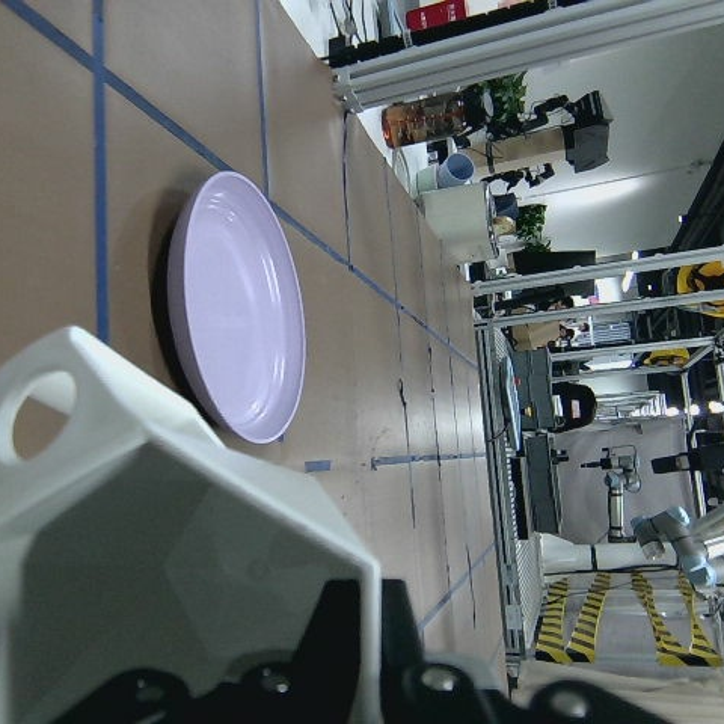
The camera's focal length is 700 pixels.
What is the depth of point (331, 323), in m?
0.766
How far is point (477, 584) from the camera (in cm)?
151.0
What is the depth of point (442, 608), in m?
1.145
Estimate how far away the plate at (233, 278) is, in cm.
49.1
